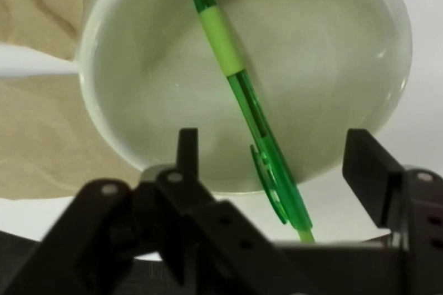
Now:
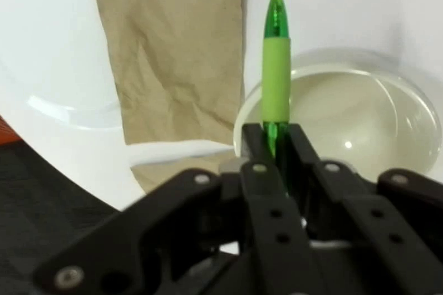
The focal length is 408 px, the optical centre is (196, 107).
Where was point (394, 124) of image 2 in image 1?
[306, 70]
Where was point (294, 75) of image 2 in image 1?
out of view
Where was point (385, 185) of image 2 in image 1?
on the gripper
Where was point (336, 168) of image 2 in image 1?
on the gripper
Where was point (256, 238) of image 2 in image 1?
on the gripper
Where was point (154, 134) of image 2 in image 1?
out of view
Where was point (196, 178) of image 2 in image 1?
on the gripper
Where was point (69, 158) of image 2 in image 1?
out of view
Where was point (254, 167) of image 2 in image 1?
on the gripper
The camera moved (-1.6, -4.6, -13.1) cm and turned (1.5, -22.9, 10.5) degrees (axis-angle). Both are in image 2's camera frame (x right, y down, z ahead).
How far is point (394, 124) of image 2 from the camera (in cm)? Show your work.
Same point in image 1: (306, 70)
Lens distortion: small
With the camera's turn undone = (306, 70) rotated by (-1.5, 22.9, -10.5) degrees = (502, 33)
Disparity in x = 502 - 394 = 108 px
Pixels from centre = 502 - 196 = 306 px
Depth = (focal length * move right - pixels from centre * move ahead) / disparity = (408 * (-1.6) - 306 * (-13.1)) / 108 = (-652.8 - (-4008.6)) / 108 = 3355.8 / 108 = 31.1 cm
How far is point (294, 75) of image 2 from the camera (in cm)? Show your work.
Same point in image 1: out of view, so can't triangulate
Depth: about 27.5 cm
